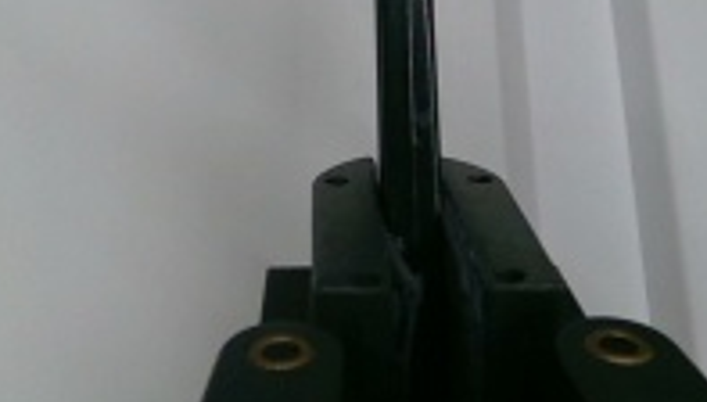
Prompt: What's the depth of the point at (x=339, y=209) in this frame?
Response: 9.4 centimeters.

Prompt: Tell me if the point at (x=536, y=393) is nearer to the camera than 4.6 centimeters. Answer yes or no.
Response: No.

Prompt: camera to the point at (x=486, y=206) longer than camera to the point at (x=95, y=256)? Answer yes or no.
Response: No.

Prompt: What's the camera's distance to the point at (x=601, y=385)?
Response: 6.7 centimeters.

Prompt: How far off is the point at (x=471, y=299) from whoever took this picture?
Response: 8.0 centimeters.

